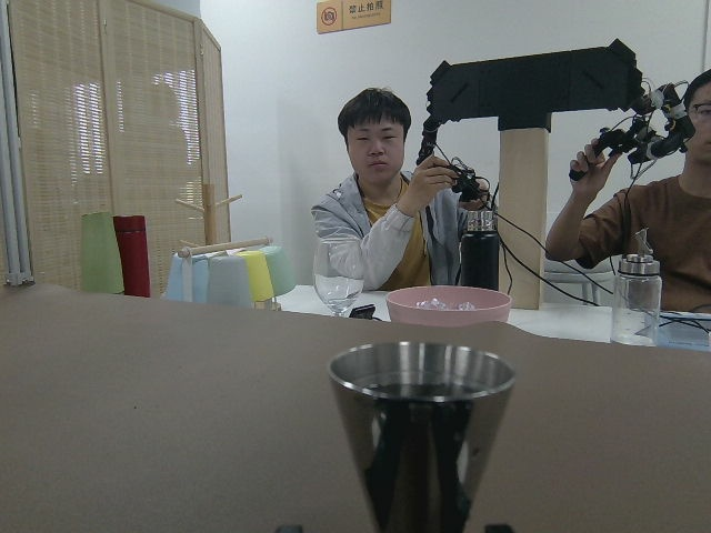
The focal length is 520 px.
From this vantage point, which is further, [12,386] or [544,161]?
[544,161]

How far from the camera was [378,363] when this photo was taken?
0.151m

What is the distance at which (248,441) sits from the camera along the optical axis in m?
0.336

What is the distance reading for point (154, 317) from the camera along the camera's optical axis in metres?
0.682

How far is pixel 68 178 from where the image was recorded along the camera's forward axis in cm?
152.9

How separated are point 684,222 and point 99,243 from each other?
1.402 m

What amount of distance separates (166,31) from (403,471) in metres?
2.068

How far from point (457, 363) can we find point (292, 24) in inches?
111.77

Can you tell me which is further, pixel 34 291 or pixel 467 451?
pixel 34 291

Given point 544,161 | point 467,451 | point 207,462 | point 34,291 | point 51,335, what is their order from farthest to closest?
point 544,161, point 34,291, point 51,335, point 207,462, point 467,451

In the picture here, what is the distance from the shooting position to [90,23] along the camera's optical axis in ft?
5.178

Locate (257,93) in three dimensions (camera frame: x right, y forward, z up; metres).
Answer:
(-0.533, 2.780, 0.945)

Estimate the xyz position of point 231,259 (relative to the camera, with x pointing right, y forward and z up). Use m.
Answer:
(-0.201, 0.833, 0.016)

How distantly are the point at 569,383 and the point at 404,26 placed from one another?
236.5cm

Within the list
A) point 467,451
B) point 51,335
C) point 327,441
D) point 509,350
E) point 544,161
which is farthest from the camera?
point 544,161

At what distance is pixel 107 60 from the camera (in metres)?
1.652

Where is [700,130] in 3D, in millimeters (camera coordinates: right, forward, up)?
(880, 1314, 355)

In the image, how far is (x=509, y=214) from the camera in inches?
44.78

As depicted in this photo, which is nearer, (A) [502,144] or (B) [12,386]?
(B) [12,386]

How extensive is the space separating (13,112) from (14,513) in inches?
33.80

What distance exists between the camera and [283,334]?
0.586 metres

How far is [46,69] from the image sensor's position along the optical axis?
143.9 centimetres

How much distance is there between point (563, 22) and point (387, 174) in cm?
139.2
